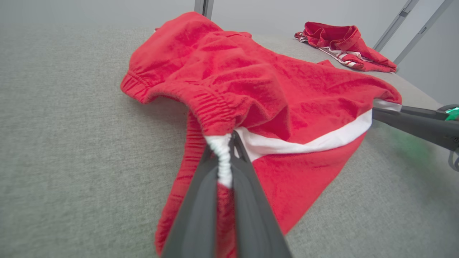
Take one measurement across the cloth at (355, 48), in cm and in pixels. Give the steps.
Real size ≈ 25.0 cm
Edges: (306, 22), (395, 69)
Apparent size = √((395 − 306)² + (69 − 22)²) = 101 px
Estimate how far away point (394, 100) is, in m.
0.202
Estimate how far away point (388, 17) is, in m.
0.899
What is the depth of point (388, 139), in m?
0.213
